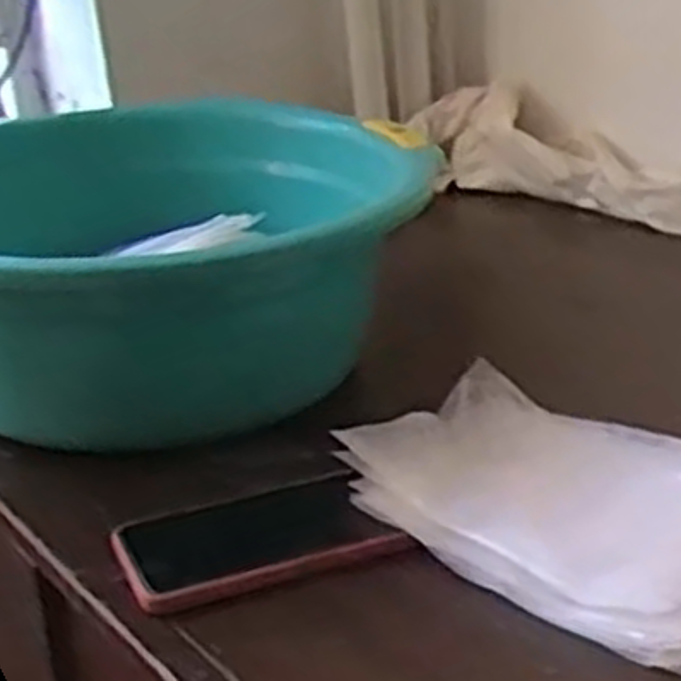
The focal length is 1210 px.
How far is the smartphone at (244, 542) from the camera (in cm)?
63.4
